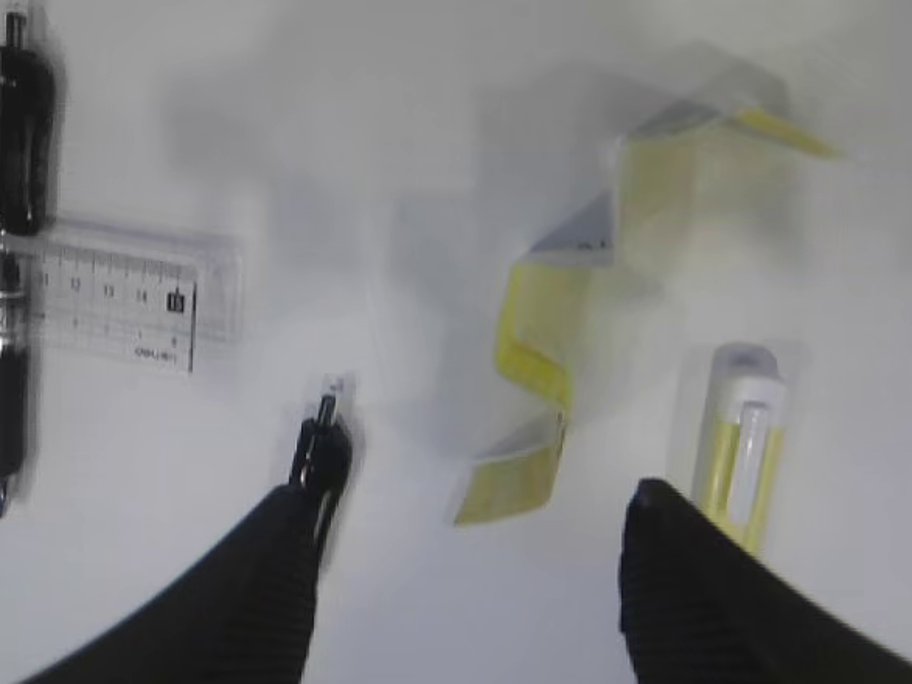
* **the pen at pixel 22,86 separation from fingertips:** 17 cm
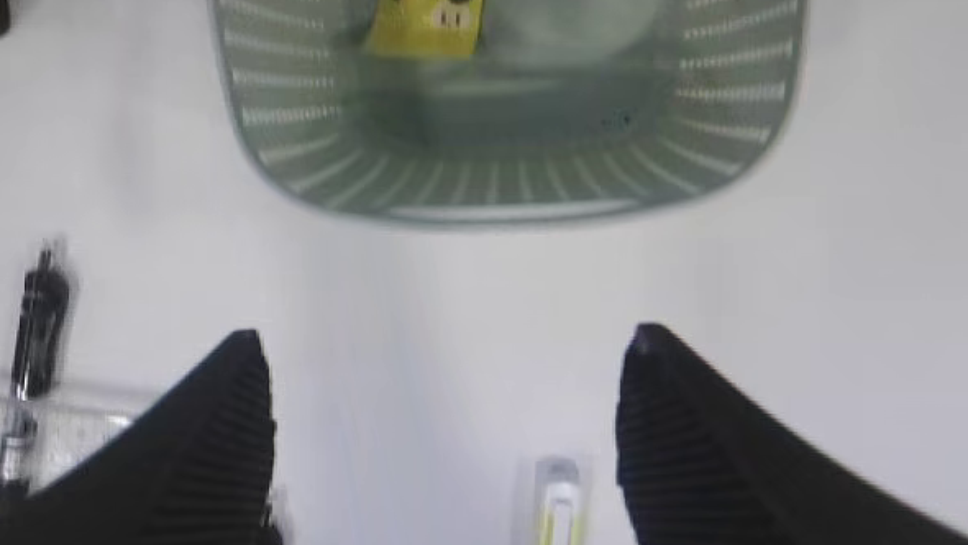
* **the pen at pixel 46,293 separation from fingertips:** 24 cm
